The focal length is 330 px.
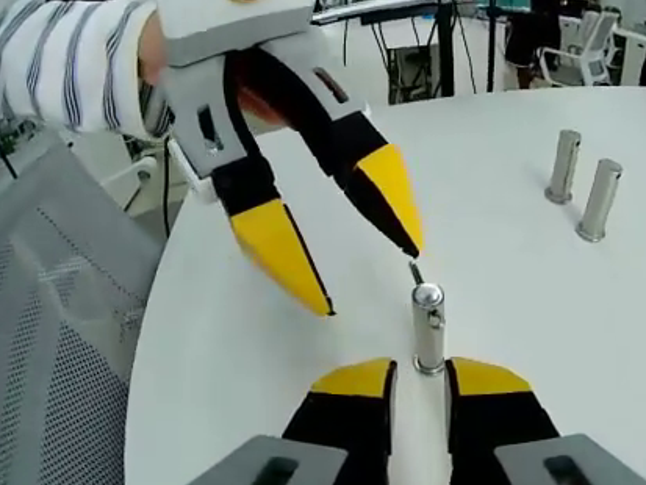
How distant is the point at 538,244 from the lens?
0.21 m

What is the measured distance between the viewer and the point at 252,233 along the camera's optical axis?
0.12 metres

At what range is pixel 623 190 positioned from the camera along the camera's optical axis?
0.22m

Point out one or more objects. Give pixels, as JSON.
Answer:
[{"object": "grey mesh chair", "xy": [22, 348]}]

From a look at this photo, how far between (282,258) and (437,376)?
0.11 meters

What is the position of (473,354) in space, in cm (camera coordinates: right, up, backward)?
(8.1, -6.5, -16.5)

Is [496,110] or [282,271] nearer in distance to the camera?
[282,271]

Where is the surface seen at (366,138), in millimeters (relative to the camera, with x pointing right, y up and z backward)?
(18, 46, -141)

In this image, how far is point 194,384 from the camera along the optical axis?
0.19 meters

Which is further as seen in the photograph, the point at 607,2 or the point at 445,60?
the point at 607,2

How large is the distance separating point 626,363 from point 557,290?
0.234 ft

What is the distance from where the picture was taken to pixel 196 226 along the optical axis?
336 mm

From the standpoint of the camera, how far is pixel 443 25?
0.60 meters

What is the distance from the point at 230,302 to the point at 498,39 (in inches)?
81.98

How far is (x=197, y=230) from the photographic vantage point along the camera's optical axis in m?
0.33

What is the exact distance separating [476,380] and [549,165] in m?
0.30

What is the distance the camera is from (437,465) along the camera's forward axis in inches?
4.94

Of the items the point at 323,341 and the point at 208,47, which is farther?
the point at 323,341
